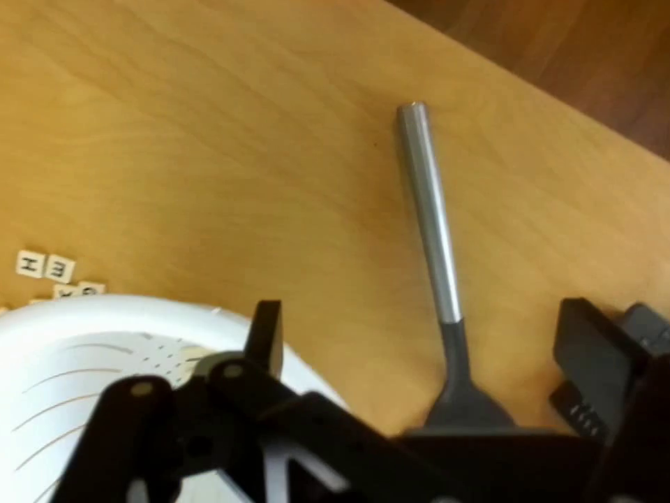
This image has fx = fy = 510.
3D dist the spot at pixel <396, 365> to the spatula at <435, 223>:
5 in
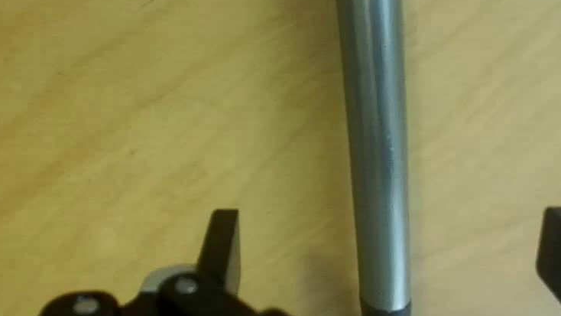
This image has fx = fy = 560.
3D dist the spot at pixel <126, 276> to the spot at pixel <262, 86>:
4 in
